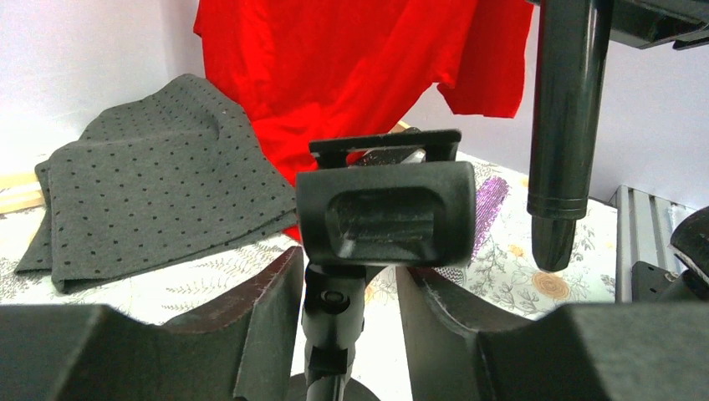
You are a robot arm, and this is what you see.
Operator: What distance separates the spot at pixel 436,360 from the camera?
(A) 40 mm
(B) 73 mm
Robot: (B) 73 mm
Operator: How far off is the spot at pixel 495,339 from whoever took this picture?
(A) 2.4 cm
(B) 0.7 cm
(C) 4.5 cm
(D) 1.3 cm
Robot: (C) 4.5 cm
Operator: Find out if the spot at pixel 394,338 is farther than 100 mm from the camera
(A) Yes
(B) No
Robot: (A) Yes
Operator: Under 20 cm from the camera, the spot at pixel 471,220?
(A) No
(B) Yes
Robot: (B) Yes
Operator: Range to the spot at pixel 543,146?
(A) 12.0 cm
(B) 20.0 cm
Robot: (B) 20.0 cm
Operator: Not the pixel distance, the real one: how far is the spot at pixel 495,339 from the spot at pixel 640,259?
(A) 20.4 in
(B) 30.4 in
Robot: (A) 20.4 in
